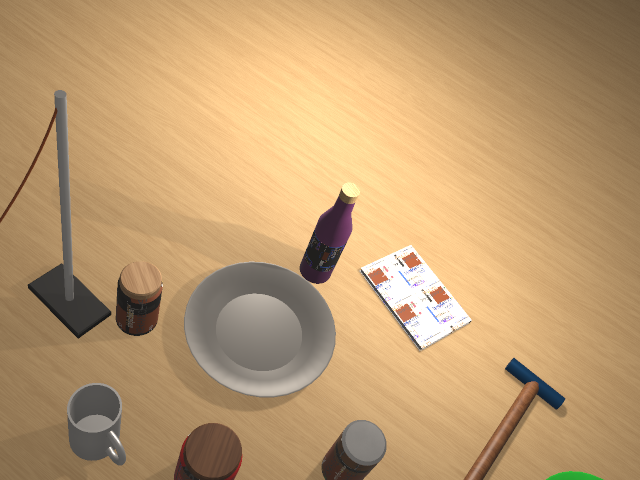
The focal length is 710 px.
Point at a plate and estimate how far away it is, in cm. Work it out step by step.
Pixel: (259, 329)
Edges: (184, 329), (334, 329)
Span in pixels = 334 - 184 = 150 px
Real span ≈ 25.2 cm
Depth = focal length · real span / span in pixels = 710 · 25.2 / 150 = 119.3 cm
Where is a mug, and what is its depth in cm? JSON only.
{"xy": [95, 415], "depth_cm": 103.8}
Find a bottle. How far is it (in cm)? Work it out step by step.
Pixel: (330, 237)
Edges: (316, 225), (347, 240)
Span in pixels = √((347 - 316)² + (240 - 225)²) = 34 px
Real span ≈ 5.7 cm
Depth = focal length · real span / span in pixels = 710 · 5.7 / 34 = 119.0 cm
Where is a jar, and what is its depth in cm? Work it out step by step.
Pixel: (209, 454)
Edges: (180, 451), (241, 451)
Span in pixels = 241 - 180 = 61 px
Real span ≈ 8.0 cm
Depth = focal length · real span / span in pixels = 710 · 8.0 / 61 = 93.1 cm
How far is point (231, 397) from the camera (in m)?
1.11
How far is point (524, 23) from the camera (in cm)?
198.5
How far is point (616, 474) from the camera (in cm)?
120.6
